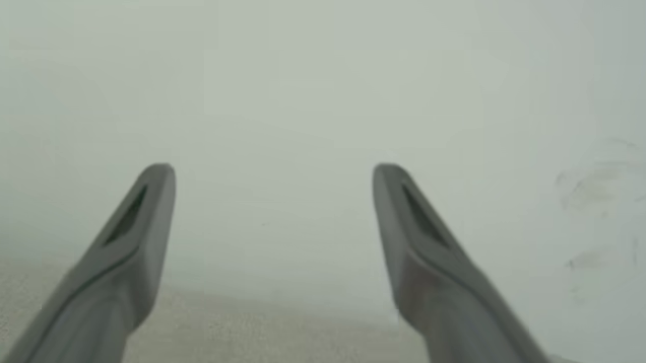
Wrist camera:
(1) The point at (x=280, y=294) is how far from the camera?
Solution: 0.627 m
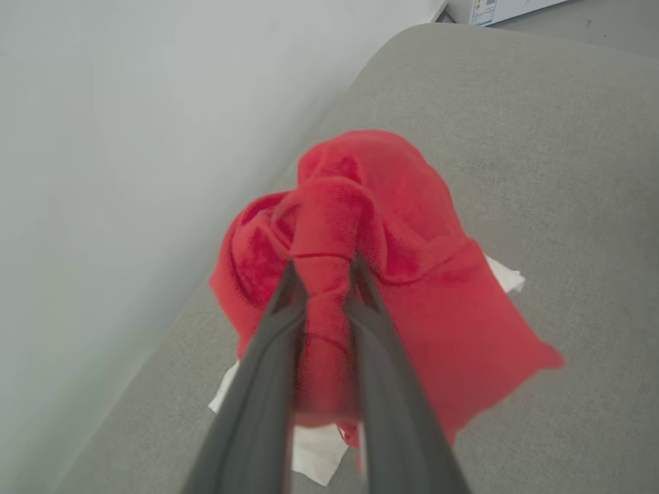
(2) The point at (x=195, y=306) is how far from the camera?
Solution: 0.391 m
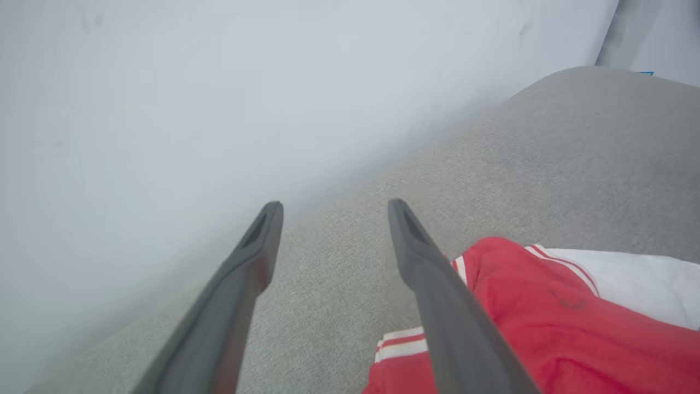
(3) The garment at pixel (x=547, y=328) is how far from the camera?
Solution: 0.177 m
